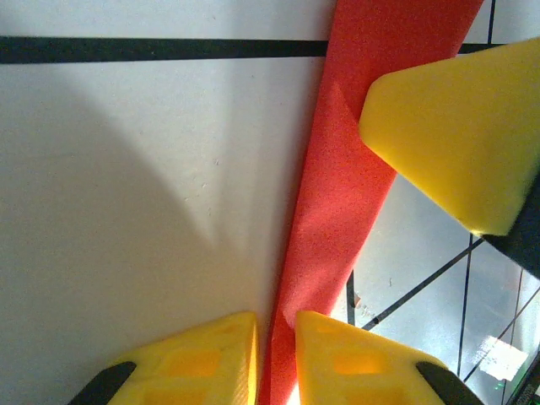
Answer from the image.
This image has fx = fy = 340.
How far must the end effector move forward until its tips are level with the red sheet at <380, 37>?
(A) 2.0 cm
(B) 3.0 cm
B
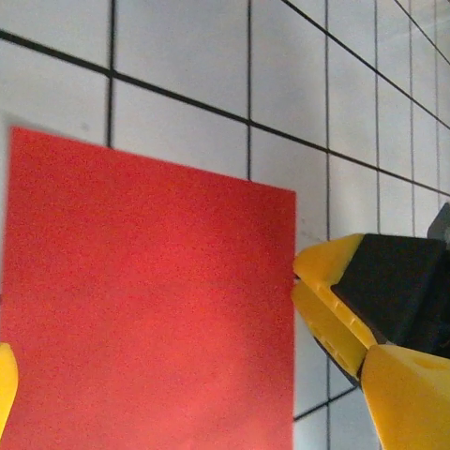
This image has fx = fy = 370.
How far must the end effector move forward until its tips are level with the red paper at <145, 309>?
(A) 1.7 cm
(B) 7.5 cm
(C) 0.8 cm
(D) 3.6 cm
B
